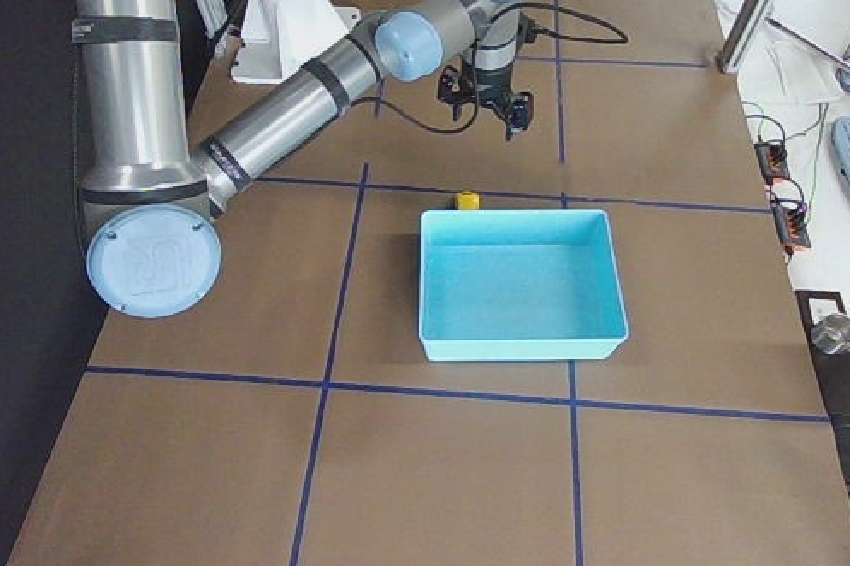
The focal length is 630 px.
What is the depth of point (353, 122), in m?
1.354
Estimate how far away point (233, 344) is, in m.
1.063
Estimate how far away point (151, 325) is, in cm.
108.4
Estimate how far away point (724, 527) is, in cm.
90.5
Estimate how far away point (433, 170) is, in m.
1.268
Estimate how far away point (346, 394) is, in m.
1.014
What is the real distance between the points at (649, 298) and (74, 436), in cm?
96.3
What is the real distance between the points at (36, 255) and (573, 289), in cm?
90.3
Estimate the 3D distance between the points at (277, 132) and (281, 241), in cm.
42.9
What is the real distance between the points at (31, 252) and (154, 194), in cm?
58.8
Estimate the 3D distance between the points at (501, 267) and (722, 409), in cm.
42.3
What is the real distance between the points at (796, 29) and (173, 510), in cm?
178.5
